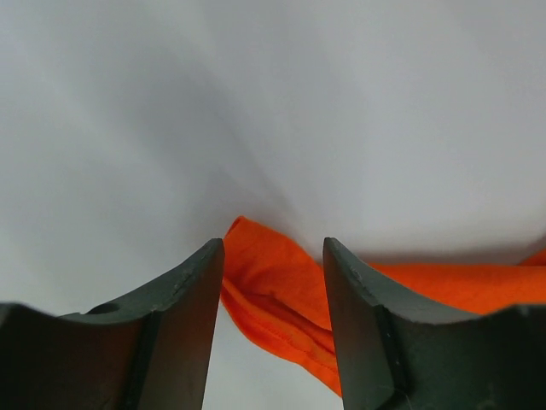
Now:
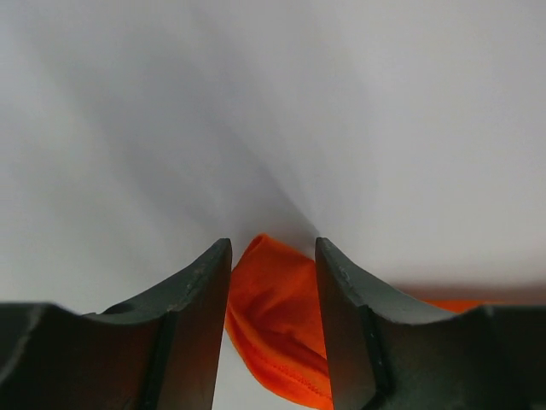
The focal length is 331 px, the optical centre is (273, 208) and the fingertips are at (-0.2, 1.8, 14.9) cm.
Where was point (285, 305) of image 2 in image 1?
[267, 269]
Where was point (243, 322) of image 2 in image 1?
[231, 287]
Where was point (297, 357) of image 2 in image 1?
[279, 315]
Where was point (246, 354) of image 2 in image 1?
[234, 311]
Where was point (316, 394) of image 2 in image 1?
[294, 348]
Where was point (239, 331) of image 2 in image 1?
[227, 293]
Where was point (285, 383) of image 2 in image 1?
[269, 338]
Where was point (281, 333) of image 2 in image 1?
[265, 295]
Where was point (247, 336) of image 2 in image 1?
[235, 297]
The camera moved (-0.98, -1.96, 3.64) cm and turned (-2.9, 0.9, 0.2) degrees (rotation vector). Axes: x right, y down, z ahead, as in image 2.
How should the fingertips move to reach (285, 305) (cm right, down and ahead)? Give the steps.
Same point in image 1: (267, 269)
Lens distortion: small
With the camera's turn undone = (267, 269) rotated by (2.9, -0.9, -0.2) degrees = (262, 252)
Shift in y = 252 − 305 = -53 px
Pixels from centre = 252 − 208 = 44 px
Depth = (focal length × move down − pixels from centre × move ahead) ÷ shift = (331 × (-1.96) − 44 × 3.64) ÷ (-53) = (-648.76 − 160.16) ÷ (-53) = -808.92 ÷ (-53) = 15.3 cm
Right of the camera = (x − centre x) × depth ÷ focal length = (285 − 273) × 15.3 ÷ 331 = 0.6 cm
Down from the camera = (y − centre y) × depth ÷ focal length = (305 − 208) × 15.3 ÷ 331 = 4.5 cm
From the fingertips = (right, down, depth) − fingertips = (0.6, 4.5, 15.3) − (-0.2, 1.8, 14.9) = (0.8, 2.7, 0.4) cm
Between the fingers? no
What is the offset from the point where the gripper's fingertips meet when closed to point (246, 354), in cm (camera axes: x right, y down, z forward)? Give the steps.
Same point in image 1: (234, 311)
Lens distortion: small
With the camera's turn undone = (234, 311) rotated by (2.9, -0.9, -0.2) degrees = (230, 293)
Shift in y = 293 − 354 = -61 px
Pixels from centre = 293 − 208 = 85 px
Depth = (focal length × move down − pixels from centre × move ahead) ÷ shift = (331 × (-1.96) − 85 × 3.64) ÷ (-61) = (-648.76 − 309.4) ÷ (-61) = -958.16 ÷ (-61) = 15.7 cm
Right of the camera = (x − centre x) × depth ÷ focal length = (246 − 273) × 15.7 ÷ 331 = -1.3 cm
Down from the camera = (y − centre y) × depth ÷ focal length = (354 − 208) × 15.7 ÷ 331 = 6.9 cm
From the fingertips = (right, down, depth) − fingertips = (-1.3, 6.9, 15.7) − (-0.2, 1.8, 14.9) = (-1.1, 5.1, 0.8) cm
Between the fingers? no
